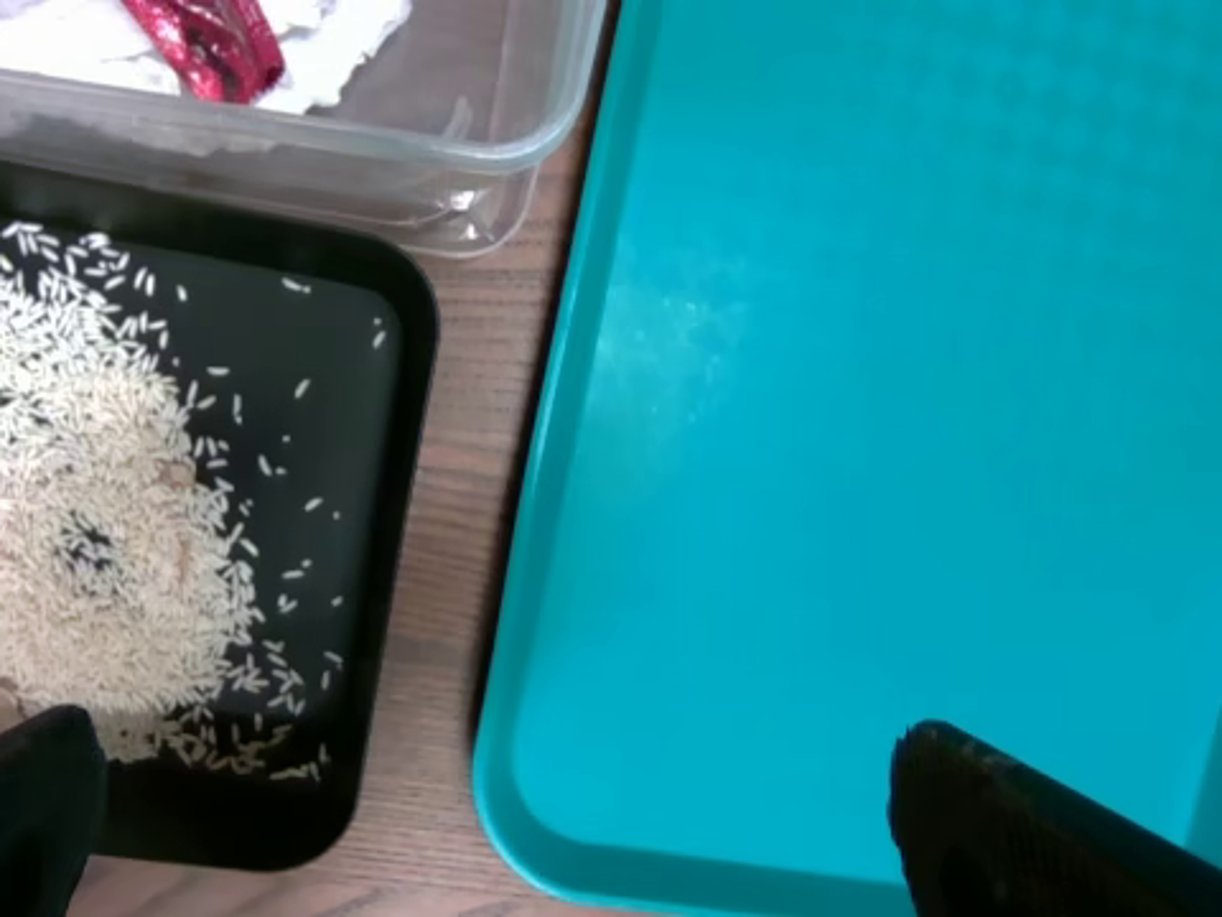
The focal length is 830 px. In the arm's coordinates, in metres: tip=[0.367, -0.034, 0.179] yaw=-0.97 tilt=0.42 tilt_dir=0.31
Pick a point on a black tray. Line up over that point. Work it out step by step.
Black tray: at (352, 742)
Where the gripper would land: (427, 527)
Offset right in the picture ≈ -0.024 m
Offset up in the picture ≈ -0.071 m
Picture right, in the arm's axes = (cos(yaw), sin(yaw)) = (cos(-0.97), sin(-0.97)) = (0.565, -0.825)
Picture up, in the arm's axes = (-sin(yaw), cos(yaw)) = (0.825, 0.565)
Move = offset right × picture right + offset up × picture up = -0.024 × (0.565, -0.825) + (-0.071) × (0.825, 0.565) = (-0.072, -0.020) m
New position = tip + move = (0.367, -0.034) + (-0.072, -0.020) = (0.295, -0.054) m
Distance to move = √((-0.072)² + (-0.020)²) = 0.075 m
Lined up before the move (within 0.02 m)? 0.075 ≥ 0.02, so no
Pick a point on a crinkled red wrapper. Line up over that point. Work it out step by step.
Crinkled red wrapper: at (207, 39)
Where the gripper would land: (427, 527)
Offset right in the picture ≈ -0.063 m
Offset up in the picture ≈ 0.140 m
Picture right, in the arm's axes = (cos(yaw), sin(yaw)) = (cos(-0.97), sin(-0.97)) = (0.565, -0.825)
Picture up, in the arm's axes = (-sin(yaw), cos(yaw)) = (0.825, 0.565)
Move = offset right × picture right + offset up × picture up = -0.063 × (0.565, -0.825) + 0.140 × (0.825, 0.565) = (0.080, 0.131) m
New position = tip + move = (0.367, -0.034) + (0.080, 0.131) = (0.447, 0.097) m
Distance to move = √(0.080² + 0.131²) = 0.153 m
Lined up before the move (within 0.02 m)? 0.153 ≥ 0.02, so no
